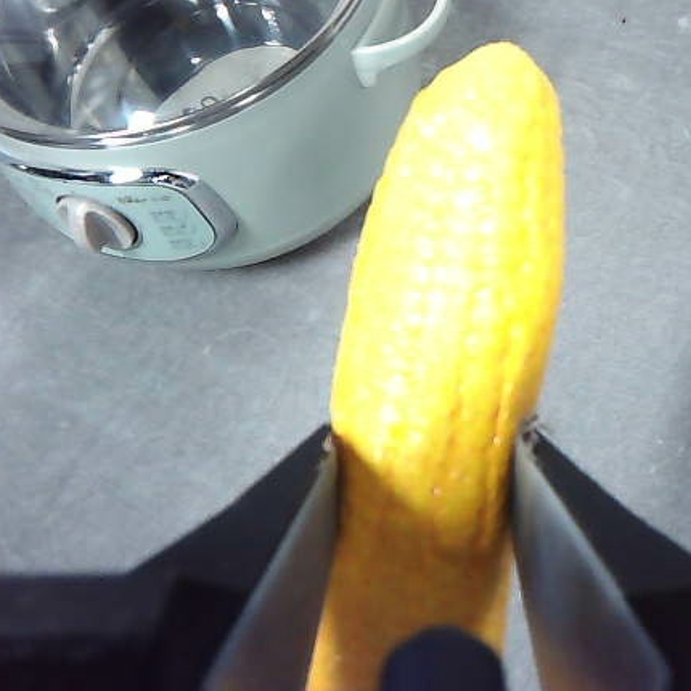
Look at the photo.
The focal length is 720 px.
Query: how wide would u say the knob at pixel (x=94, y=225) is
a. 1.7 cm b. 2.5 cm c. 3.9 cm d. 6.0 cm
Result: c
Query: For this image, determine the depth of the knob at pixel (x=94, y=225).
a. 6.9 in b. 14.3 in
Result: b
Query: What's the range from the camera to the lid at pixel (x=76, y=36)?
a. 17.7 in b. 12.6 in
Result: a
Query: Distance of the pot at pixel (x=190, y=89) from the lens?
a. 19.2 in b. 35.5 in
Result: a
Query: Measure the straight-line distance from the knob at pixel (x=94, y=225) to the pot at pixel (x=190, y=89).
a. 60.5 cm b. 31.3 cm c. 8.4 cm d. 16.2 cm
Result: d
